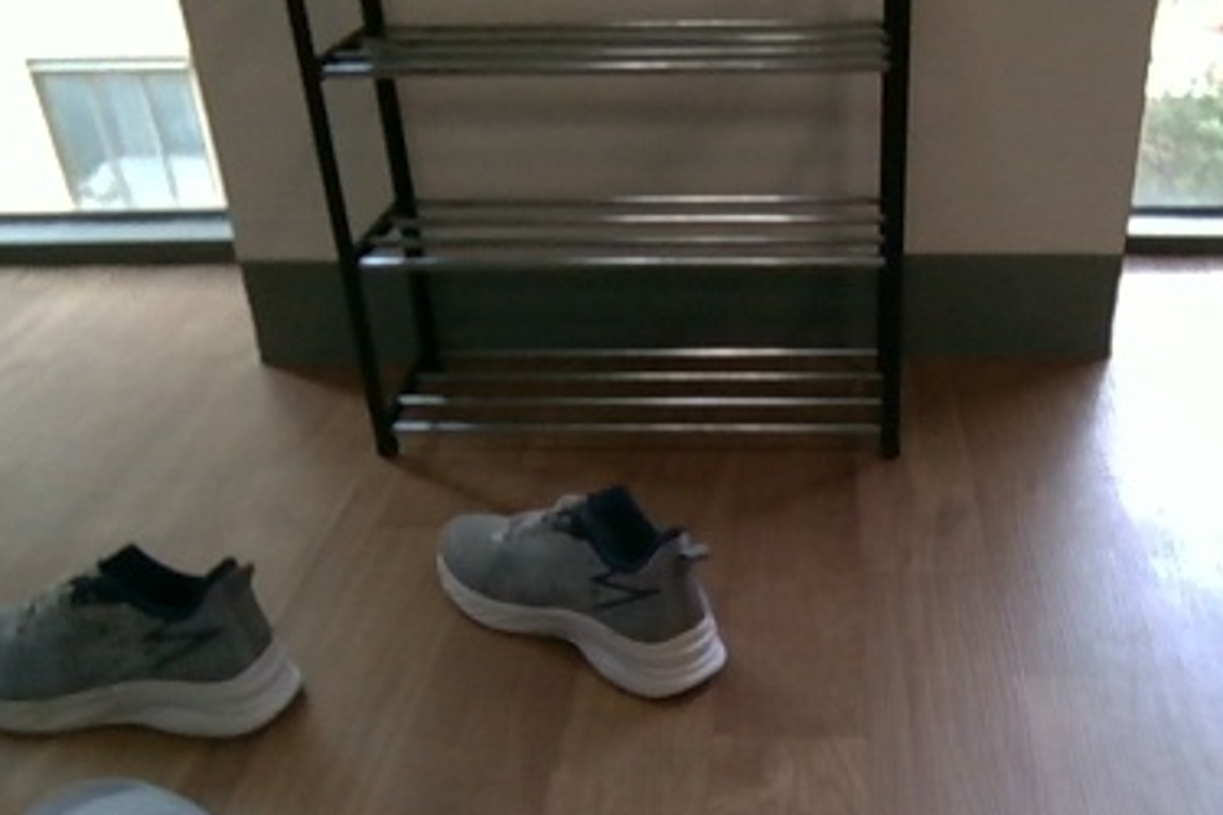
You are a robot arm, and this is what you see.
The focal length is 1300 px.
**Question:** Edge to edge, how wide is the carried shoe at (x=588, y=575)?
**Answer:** 11.5 centimeters.

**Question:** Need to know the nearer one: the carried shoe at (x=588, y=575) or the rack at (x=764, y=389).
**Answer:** The carried shoe.

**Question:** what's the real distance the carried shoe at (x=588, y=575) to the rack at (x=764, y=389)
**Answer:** 48.2 centimeters.

